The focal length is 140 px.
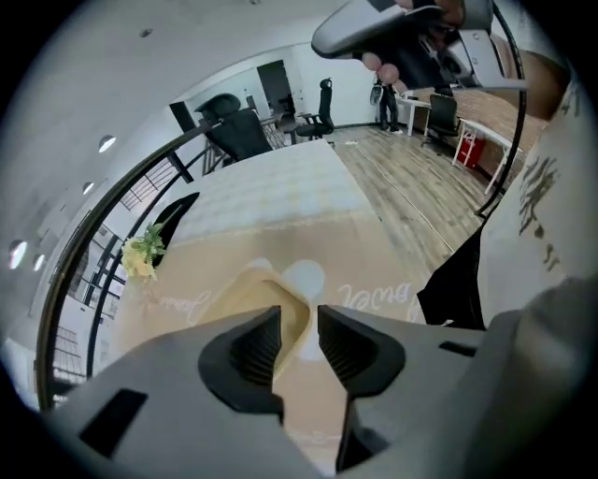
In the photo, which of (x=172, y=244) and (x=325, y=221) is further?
(x=172, y=244)

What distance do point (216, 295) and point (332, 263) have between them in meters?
0.201

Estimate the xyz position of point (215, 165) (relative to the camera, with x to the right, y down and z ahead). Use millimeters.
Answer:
(-908, -766, 1268)

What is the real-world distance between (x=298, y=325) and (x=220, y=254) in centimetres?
20.6

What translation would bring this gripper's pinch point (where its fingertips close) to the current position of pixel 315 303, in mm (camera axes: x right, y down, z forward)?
(11, 34, 66)

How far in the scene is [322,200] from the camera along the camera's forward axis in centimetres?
29.5

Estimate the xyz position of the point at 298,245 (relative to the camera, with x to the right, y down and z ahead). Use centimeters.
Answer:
(-0.4, 1.4, 23.8)

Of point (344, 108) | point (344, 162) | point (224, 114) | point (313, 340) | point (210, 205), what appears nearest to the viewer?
point (313, 340)

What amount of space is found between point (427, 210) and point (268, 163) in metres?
1.506

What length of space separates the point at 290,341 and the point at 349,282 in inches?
4.34

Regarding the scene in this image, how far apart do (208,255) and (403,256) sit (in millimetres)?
1181

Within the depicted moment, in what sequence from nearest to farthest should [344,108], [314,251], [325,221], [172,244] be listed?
[314,251] < [325,221] < [172,244] < [344,108]

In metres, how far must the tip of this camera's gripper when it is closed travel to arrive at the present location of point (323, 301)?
0.075

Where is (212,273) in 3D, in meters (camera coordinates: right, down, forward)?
(-0.170, 0.070, 0.241)

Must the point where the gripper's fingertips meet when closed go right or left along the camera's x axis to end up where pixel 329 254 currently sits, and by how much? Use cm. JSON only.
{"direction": "right", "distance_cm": 3.6}

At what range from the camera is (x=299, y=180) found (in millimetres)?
367

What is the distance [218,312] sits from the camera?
0.587ft

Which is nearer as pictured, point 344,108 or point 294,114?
point 344,108

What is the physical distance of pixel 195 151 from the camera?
243.0 centimetres

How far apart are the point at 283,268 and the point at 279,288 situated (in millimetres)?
34

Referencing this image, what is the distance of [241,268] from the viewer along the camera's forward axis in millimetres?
234

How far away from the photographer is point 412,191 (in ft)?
4.242

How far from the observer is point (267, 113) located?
3.892m

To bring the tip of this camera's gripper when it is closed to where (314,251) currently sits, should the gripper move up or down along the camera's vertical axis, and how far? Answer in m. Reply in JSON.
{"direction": "up", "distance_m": 0.031}

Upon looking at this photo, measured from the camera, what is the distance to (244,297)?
195 mm

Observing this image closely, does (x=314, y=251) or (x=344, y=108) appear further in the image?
(x=344, y=108)

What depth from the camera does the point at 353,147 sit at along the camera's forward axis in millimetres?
2176
